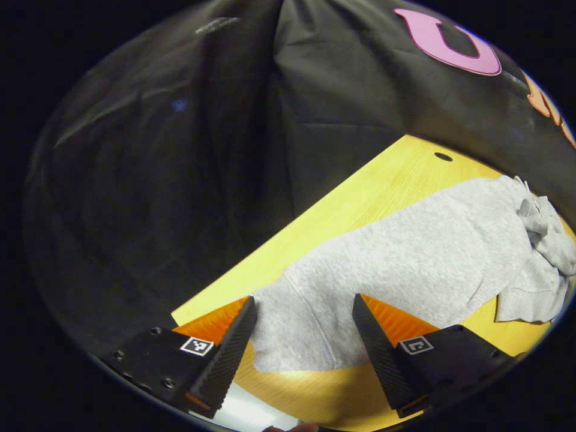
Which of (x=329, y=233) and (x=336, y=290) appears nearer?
(x=336, y=290)

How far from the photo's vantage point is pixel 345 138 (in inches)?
22.27

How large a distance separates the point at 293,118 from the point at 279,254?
22.42 inches

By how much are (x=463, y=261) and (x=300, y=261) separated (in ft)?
0.61

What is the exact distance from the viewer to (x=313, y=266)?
166mm

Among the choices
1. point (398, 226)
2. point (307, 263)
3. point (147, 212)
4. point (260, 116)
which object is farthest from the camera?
point (260, 116)

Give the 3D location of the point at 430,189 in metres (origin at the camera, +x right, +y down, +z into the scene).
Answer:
(0.238, -0.052, 0.256)

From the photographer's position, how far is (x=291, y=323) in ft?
0.41

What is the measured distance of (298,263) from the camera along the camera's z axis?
172 millimetres

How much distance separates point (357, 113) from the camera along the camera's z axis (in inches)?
19.38

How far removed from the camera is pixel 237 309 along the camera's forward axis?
0.12m

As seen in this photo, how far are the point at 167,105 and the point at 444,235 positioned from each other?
49.9cm

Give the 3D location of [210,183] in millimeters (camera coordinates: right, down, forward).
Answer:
(-184, -86, 426)

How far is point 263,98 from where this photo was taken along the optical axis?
45.8 cm

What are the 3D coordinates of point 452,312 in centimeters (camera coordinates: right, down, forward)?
(14.5, 9.9, 10.2)

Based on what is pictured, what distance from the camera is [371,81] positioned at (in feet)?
1.28

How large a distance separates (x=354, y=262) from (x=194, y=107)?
41.4 centimetres

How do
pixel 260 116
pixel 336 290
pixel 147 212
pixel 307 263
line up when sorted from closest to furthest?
pixel 336 290
pixel 307 263
pixel 147 212
pixel 260 116

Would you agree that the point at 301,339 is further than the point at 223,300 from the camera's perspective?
No

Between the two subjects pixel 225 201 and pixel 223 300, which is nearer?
pixel 223 300

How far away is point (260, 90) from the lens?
0.42m

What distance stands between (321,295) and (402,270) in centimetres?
8.3

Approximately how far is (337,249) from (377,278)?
5.1 cm
